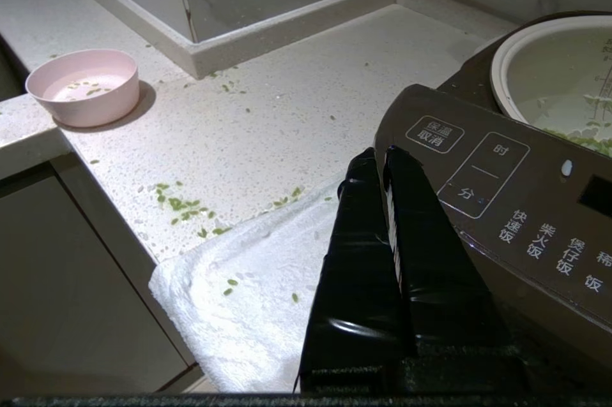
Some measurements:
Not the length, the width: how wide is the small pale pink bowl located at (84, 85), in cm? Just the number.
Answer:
12.5
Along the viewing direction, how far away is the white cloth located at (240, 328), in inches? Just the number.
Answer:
12.4
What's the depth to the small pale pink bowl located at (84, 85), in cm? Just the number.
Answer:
52.6
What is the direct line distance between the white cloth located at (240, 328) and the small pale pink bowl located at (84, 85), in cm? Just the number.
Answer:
40.8
